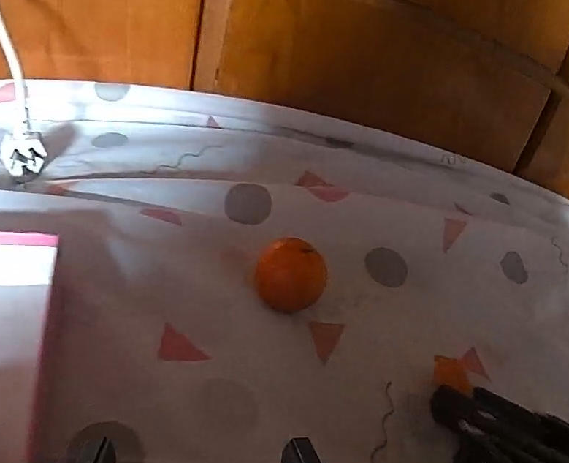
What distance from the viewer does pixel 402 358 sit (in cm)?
23.7

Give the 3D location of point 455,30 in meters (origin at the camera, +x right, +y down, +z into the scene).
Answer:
(0.176, -0.206, 0.396)

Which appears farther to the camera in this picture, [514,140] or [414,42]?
[514,140]

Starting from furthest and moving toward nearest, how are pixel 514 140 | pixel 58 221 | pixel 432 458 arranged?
pixel 514 140, pixel 58 221, pixel 432 458

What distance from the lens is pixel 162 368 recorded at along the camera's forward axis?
7.16 inches

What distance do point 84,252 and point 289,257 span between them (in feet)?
0.349

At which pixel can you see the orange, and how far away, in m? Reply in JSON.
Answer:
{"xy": [290, 274], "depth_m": 0.226}

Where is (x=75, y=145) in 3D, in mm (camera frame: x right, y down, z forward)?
(-158, -73, 320)

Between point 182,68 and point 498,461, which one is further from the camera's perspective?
point 182,68

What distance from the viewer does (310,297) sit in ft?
0.753

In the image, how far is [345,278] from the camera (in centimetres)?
27.6

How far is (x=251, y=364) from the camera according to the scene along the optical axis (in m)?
0.199

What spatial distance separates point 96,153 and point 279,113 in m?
0.169

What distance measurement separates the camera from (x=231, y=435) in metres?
0.166

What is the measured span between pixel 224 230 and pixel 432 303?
142 millimetres

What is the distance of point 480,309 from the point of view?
11.65 inches

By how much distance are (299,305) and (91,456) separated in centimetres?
15.2

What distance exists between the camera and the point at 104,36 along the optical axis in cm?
35.3
